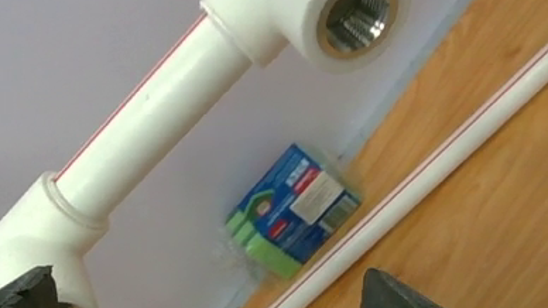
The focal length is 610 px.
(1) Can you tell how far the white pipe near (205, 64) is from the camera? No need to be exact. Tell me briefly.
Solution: The camera is separated from the white pipe near (205, 64) by 21 cm.
